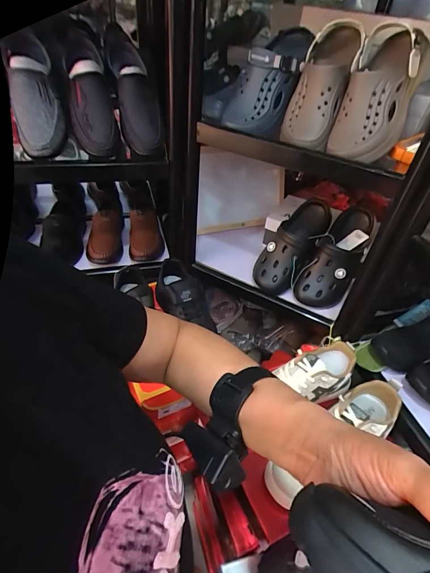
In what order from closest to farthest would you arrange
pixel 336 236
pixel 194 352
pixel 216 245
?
1. pixel 194 352
2. pixel 336 236
3. pixel 216 245

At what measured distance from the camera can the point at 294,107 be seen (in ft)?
2.03

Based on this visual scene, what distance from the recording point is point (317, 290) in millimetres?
778

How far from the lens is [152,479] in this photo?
222mm

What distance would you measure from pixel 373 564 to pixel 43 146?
740 mm

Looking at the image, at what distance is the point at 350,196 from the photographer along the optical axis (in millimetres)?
1022

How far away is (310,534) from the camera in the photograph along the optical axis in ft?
0.53

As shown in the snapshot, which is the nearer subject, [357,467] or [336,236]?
[357,467]

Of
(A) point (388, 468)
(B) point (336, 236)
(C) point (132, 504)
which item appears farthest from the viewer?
(B) point (336, 236)

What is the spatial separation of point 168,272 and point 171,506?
0.60m

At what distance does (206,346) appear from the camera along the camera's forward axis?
337mm

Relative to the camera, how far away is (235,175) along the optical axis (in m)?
0.93

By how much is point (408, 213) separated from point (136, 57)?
0.64 m

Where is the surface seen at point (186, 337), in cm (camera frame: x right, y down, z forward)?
(-3.0, 5.5, 34.6)

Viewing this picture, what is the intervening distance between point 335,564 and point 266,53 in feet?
2.32

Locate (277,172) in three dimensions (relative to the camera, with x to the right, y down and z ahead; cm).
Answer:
(17.4, -31.7, 89.5)

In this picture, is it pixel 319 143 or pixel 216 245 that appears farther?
pixel 216 245

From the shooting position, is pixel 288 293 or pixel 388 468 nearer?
pixel 388 468

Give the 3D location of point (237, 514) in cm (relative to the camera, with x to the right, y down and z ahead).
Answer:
(3.9, 40.1, 56.7)

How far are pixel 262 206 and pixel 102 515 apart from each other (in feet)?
3.02

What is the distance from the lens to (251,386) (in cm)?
28.4

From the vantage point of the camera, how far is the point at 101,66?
653 millimetres

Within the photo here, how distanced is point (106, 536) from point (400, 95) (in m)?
0.69
